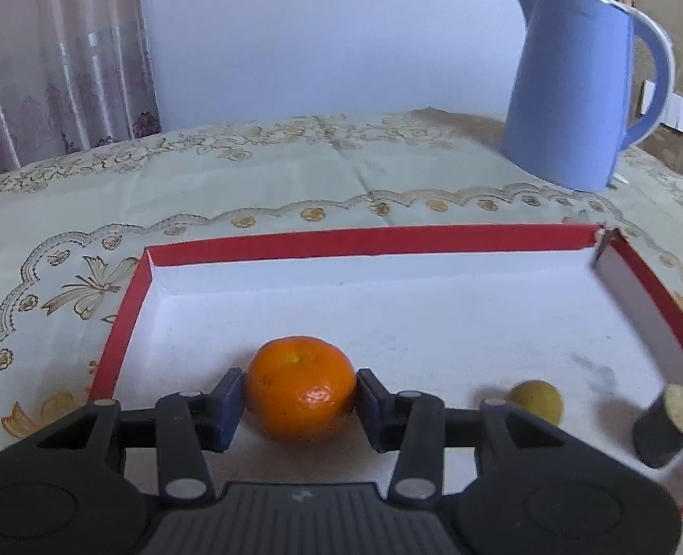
Q: Find the depth of the small yellow fruit located at (x=536, y=401). Round it.
A: about 15 centimeters
Q: Along the viewing direction, how far away is the point at (x=500, y=451)? Round it.
A: about 7 centimeters
Q: Figure out the depth difference between the point at (x=520, y=309) and the closer point at (x=554, y=407)
Round it.
A: about 8 centimeters
Q: Identify whichever of the point at (x=71, y=313) and the point at (x=84, y=165) lies farther from the camera.
A: the point at (x=84, y=165)
Q: Quick one: depth of the red tray located at (x=365, y=241)? Round it.
A: about 22 centimeters
Q: What's the distance between the point at (x=64, y=305) and the point at (x=500, y=451)? Round it.
A: about 25 centimeters
Q: How far is the point at (x=441, y=354) from me, looking through this camera? Round it.
A: about 19 centimeters
